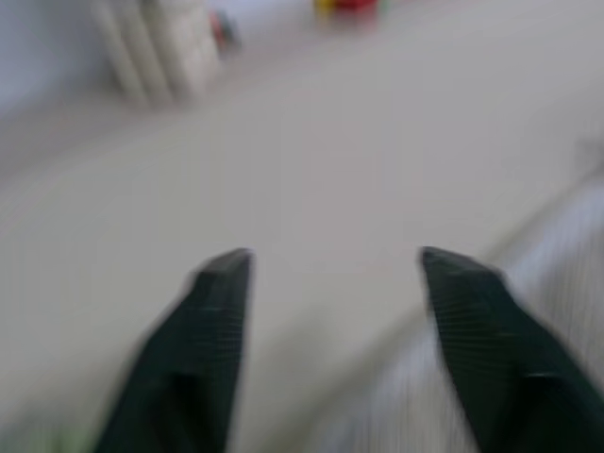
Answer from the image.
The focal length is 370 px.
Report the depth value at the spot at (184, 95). Looking through the camera, the spot at (184, 95) is about 36.8cm away.
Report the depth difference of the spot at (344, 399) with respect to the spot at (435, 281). The spot at (344, 399) sits deeper in the scene than the spot at (435, 281), by 3.5cm.
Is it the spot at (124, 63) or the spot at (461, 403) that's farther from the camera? Looking at the spot at (124, 63) and the spot at (461, 403), the one further back is the spot at (124, 63).
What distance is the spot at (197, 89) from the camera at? The camera is separated from the spot at (197, 89) by 37.7cm.
